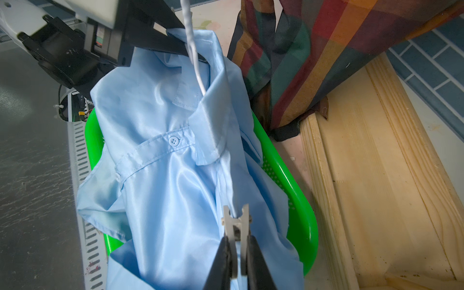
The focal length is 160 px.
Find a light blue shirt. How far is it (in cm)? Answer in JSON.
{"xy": [177, 166], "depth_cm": 18.9}
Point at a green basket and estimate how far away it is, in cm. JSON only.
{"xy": [302, 235], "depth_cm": 22.9}
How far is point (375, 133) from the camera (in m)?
0.390
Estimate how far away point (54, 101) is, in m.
0.398
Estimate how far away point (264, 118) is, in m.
0.346
